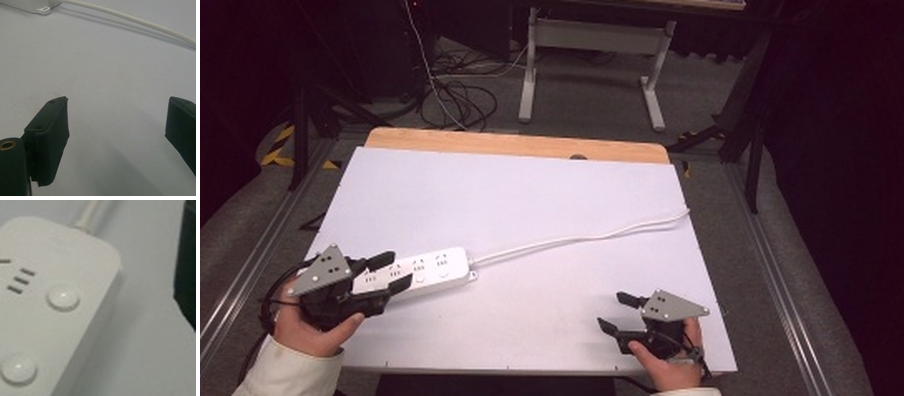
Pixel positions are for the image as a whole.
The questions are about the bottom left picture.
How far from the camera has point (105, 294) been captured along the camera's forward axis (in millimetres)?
212

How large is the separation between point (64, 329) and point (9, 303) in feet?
0.094

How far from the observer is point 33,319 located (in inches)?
7.77

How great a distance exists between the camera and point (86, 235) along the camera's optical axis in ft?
0.773

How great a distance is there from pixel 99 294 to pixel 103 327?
0.093ft

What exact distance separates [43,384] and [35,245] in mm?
78

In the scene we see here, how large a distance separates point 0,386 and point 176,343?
101 mm

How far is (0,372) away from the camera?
17.9 centimetres

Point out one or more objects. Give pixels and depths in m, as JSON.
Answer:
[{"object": "strip", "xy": [19, 354], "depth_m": 0.184}]

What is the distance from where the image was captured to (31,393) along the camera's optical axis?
6.92 inches

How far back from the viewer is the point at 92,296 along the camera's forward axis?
21.0 cm

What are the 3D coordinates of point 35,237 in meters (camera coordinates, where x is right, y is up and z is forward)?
(-0.033, 0.032, 0.231)

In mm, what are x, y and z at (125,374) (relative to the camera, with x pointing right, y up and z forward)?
(12, -37, 223)

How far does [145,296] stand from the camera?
25.7cm

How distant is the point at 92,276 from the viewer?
218 mm
